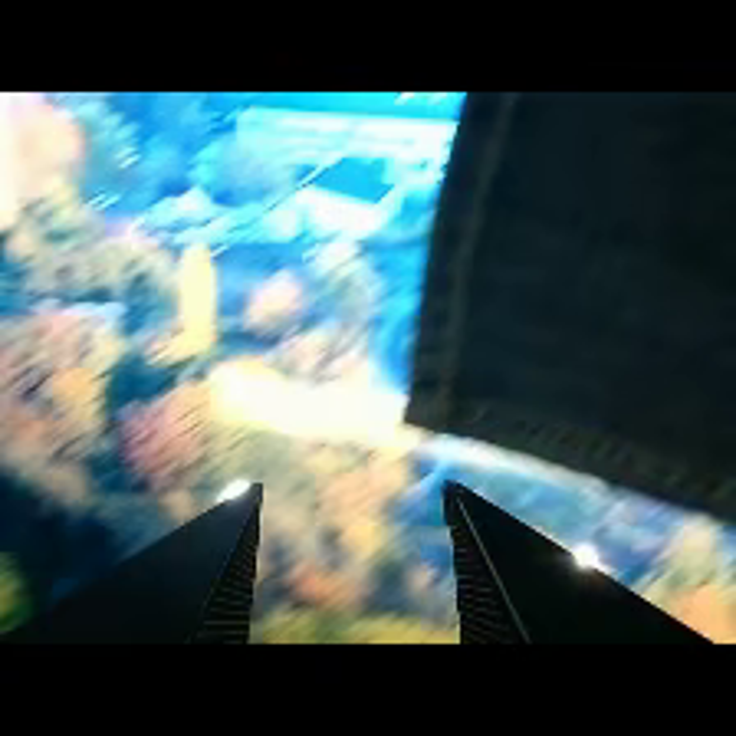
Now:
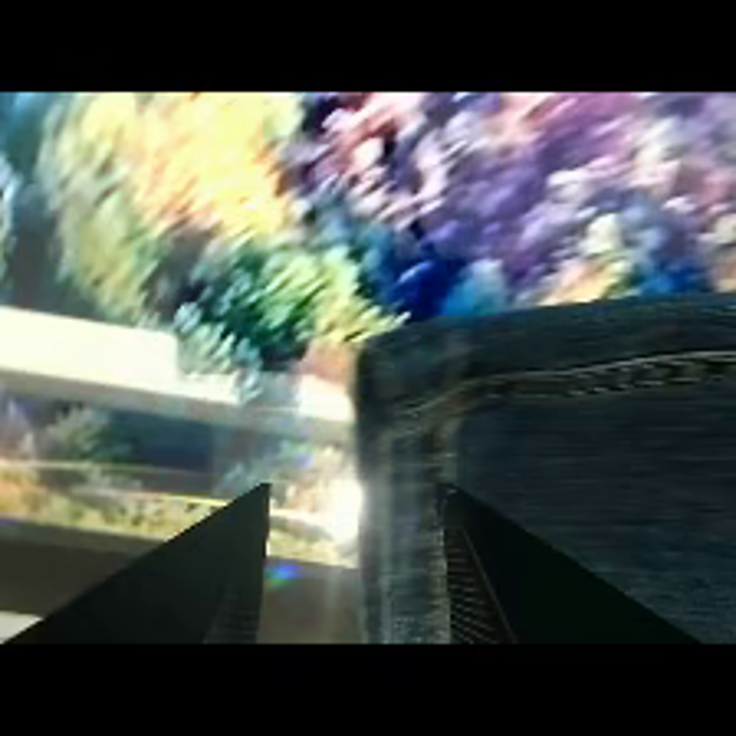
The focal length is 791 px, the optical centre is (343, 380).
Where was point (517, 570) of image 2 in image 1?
on the gripper
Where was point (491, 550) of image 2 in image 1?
on the gripper
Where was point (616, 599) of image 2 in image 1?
on the gripper
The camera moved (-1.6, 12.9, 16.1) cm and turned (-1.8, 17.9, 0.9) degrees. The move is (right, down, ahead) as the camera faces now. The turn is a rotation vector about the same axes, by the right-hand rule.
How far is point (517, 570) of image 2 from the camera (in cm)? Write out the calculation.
Match in image 1: it moves with the camera, so can't triangulate
Depth ~ 11.7 cm
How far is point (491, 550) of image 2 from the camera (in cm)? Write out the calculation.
Match in image 1: it moves with the camera, so can't triangulate
Depth ~ 12.5 cm
